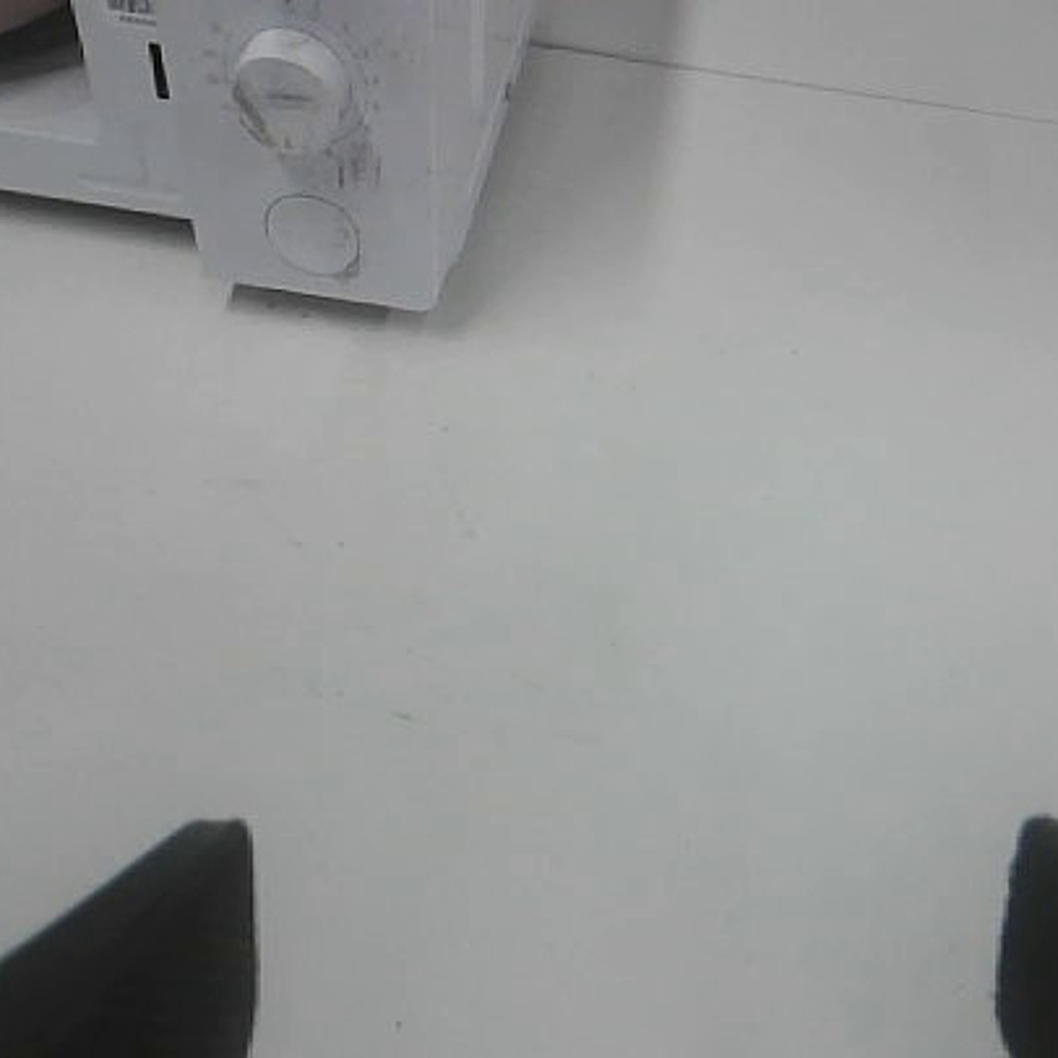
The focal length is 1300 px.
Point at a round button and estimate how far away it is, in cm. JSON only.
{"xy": [290, 84], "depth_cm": 42.9}
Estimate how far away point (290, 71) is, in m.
0.426
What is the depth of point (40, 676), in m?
0.408
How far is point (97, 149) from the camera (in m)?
0.476
